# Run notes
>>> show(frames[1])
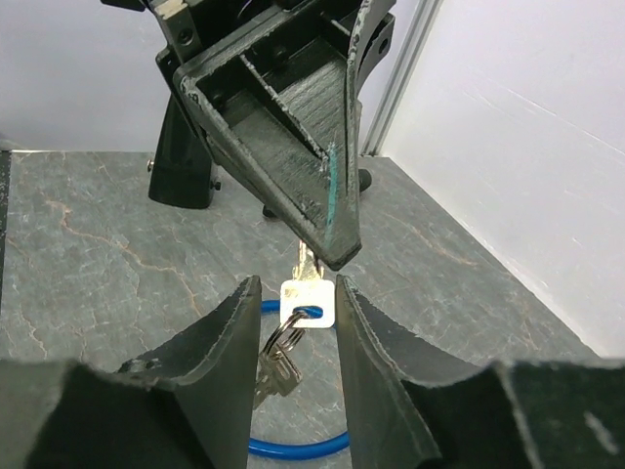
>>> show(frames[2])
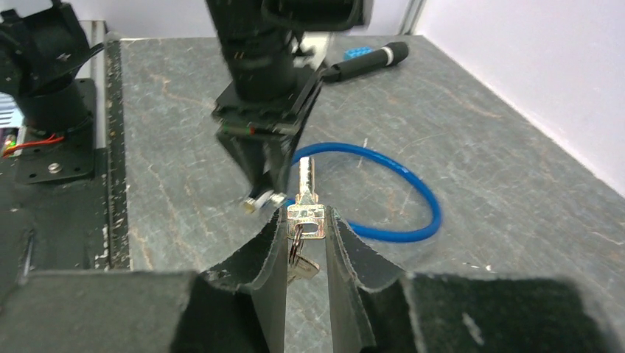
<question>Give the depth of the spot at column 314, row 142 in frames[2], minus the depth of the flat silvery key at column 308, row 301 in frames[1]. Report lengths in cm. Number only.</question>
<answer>32.2</answer>
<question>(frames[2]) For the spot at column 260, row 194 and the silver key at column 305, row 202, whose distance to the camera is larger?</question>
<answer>spot at column 260, row 194</answer>
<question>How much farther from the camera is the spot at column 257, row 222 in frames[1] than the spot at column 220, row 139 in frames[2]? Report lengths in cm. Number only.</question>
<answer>32.6</answer>
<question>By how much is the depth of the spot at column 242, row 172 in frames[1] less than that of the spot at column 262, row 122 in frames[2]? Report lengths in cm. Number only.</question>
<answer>9.9</answer>
